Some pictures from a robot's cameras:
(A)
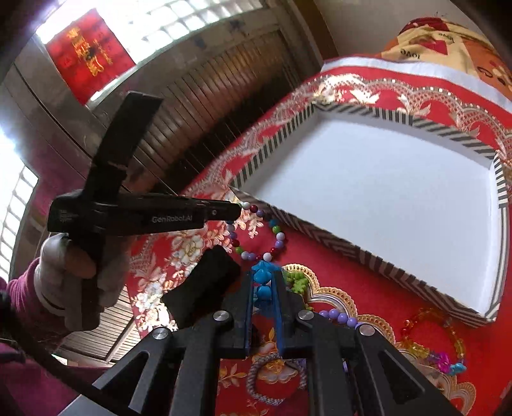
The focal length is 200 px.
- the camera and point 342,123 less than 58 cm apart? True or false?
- true
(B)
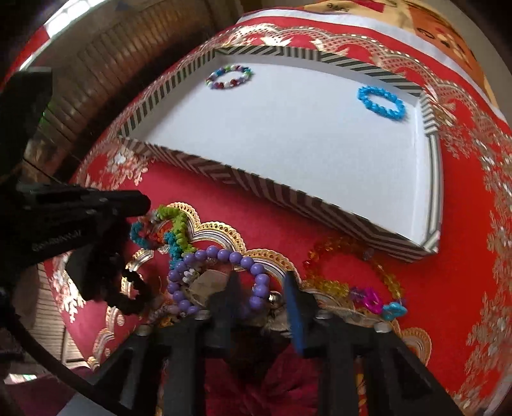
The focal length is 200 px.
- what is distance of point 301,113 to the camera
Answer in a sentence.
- Along the camera's viewing axis, point 301,113 is 17.9 cm out.
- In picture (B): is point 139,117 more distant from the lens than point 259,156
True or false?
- true
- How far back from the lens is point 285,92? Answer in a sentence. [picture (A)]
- Point 285,92 lies at roughly 56.9 cm from the camera.
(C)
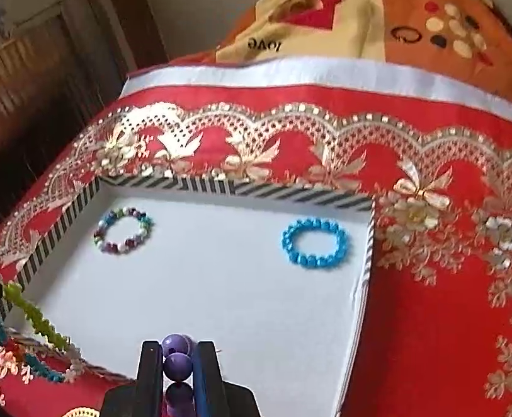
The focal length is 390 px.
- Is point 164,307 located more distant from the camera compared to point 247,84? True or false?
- false
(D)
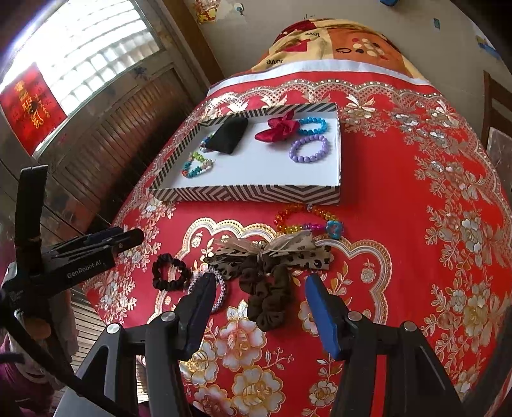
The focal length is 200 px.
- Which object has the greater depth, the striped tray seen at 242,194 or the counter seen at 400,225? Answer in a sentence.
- Between the counter seen at 400,225 and the striped tray seen at 242,194, the one that lies farther from the camera is the striped tray.
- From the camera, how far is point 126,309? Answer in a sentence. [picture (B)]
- Measured from the camera, point 126,309 is 13.5 cm away.
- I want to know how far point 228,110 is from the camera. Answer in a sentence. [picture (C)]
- In camera coordinates, point 228,110 has a depth of 52.8 cm.
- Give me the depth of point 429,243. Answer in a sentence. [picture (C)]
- In camera coordinates, point 429,243 has a depth of 36.0 cm.
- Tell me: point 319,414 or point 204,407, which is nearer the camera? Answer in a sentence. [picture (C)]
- Weighing point 319,414 against point 204,407 for camera distance, the nearer is point 204,407.
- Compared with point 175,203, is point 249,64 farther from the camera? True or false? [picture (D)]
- true
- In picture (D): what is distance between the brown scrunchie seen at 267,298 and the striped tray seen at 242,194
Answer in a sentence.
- The actual distance between the brown scrunchie seen at 267,298 and the striped tray seen at 242,194 is close to 14.4 cm.
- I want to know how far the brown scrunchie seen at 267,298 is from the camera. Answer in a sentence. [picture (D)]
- Measured from the camera, the brown scrunchie seen at 267,298 is 17.5 cm away.
